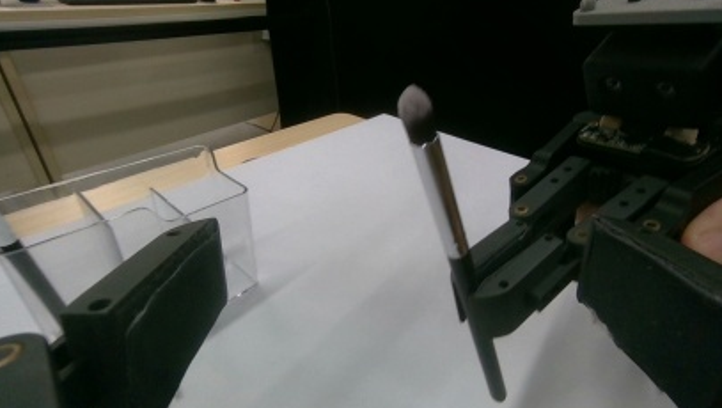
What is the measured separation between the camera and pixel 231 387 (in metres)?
0.229

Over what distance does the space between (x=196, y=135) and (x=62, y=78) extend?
55.4 centimetres

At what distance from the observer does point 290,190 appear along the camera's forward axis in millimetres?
431

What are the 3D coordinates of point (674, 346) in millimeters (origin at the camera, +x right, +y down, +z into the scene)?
(54, 25, 65)

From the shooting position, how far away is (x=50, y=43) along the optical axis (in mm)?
851

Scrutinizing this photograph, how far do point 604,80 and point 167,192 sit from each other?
0.879ft

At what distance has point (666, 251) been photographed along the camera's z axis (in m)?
0.069

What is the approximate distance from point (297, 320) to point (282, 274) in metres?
0.051

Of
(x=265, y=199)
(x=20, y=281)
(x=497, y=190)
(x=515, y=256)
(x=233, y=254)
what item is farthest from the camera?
(x=497, y=190)

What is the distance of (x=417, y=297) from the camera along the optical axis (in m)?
0.300

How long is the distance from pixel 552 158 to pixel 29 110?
150.1 centimetres

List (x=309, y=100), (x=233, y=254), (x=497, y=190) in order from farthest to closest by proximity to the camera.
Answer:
(x=309, y=100)
(x=497, y=190)
(x=233, y=254)

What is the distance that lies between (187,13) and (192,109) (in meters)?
0.365

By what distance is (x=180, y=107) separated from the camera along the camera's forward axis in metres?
1.530

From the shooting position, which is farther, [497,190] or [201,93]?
[201,93]

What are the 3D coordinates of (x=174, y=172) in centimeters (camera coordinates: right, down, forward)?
(-13.2, -2.2, 27.3)

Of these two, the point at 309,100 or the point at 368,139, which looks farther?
the point at 309,100

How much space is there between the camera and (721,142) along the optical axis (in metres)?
0.147

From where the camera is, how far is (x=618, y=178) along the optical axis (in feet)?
0.530

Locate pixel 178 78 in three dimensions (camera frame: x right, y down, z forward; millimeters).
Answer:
(-702, -481, 1482)

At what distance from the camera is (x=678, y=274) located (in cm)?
6.4

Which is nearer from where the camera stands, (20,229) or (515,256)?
(515,256)

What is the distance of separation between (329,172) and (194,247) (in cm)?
39.7
